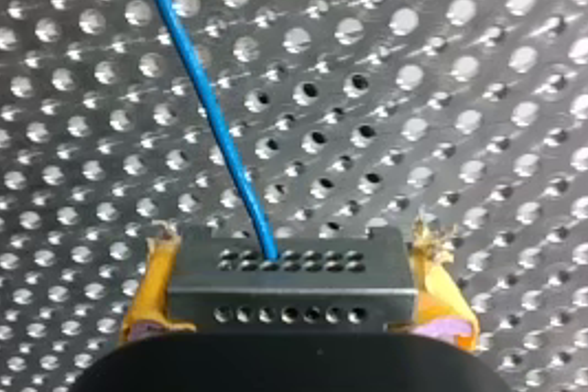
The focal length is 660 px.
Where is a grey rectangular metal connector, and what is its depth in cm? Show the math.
Location: (338, 285)
Edge pixels: (172, 278), (410, 278)
Size in pixels = 410 − 172 = 238 px
Physical size ≈ 4.3 cm
Distance from the camera = focal length × physical size / size in pixels = 660 × 4.3 / 238 = 11.9 cm
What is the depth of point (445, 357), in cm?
8.3
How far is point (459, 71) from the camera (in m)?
0.243
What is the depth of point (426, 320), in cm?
11.6
